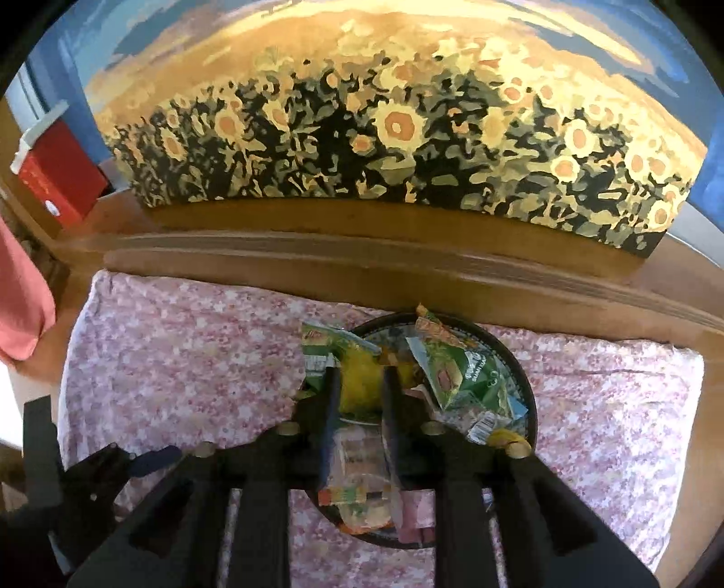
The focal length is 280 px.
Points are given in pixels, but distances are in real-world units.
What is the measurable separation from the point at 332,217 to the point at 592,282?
0.610 feet

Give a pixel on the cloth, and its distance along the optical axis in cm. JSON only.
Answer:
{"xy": [180, 353], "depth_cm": 22.3}

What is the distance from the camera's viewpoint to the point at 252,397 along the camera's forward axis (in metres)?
0.204

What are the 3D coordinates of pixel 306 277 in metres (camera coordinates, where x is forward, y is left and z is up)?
(0.196, 0.040, 0.018)

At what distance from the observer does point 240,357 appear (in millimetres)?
217

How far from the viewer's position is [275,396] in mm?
204

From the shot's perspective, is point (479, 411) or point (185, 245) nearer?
point (479, 411)

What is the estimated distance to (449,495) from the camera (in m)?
0.052

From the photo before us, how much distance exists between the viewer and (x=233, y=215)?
19.5cm

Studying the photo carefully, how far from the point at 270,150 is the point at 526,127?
0.156 meters

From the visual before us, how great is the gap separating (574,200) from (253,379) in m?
0.272

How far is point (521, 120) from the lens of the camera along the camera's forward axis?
104 millimetres

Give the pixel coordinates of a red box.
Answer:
[59, 177]

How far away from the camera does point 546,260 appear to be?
15.0cm

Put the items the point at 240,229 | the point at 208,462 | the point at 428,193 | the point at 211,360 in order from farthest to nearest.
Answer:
the point at 211,360 → the point at 240,229 → the point at 428,193 → the point at 208,462

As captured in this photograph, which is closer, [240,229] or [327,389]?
[327,389]

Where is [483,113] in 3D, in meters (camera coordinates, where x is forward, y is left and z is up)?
(0.108, -0.062, 0.098)

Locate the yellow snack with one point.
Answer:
[359,385]

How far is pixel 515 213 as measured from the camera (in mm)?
155

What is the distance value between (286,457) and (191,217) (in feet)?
0.724

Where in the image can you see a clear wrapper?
[357,471]
